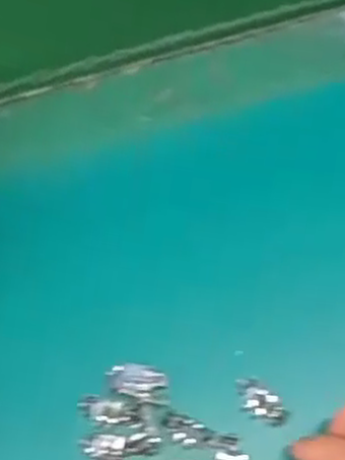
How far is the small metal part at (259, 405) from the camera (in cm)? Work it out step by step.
Edge pixels: (237, 385), (286, 419)
True size ≈ 2.7 cm
Size in pixels = √((286 − 237)² + (419 − 385)²) = 60 px
Focal length ≈ 780 px
Distance = focal length × true size ÷ size in pixels = 780 × 2.7 ÷ 60 = 35.1 cm
